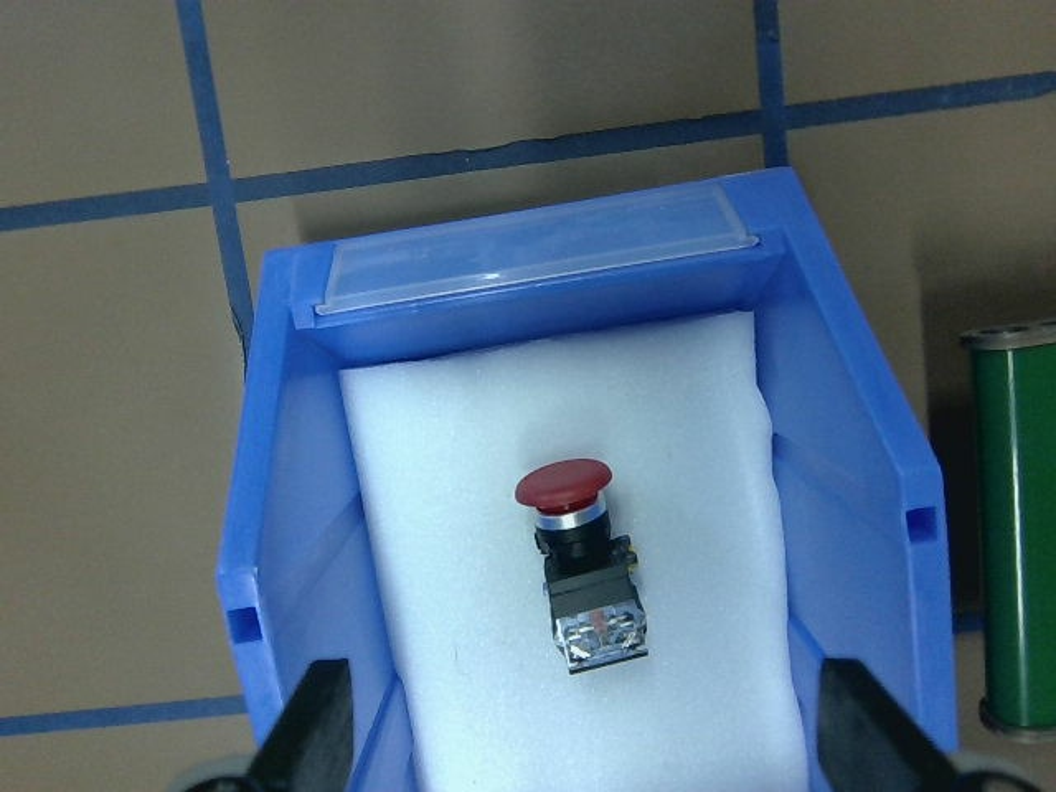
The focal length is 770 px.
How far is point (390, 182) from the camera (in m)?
0.326
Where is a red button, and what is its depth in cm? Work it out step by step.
Position in the image: (563, 487)
Edges: (515, 497), (610, 476)
Size in pixels = √((610 - 515)² + (497 - 476)²) = 97 px
Actual size ≈ 3.7 cm
Distance = focal length · actual size / size in pixels = 770 · 3.7 / 97 = 29.4 cm
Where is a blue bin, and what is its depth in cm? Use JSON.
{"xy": [735, 243], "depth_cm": 26.7}
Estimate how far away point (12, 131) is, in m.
0.323
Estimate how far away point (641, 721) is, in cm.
33.4
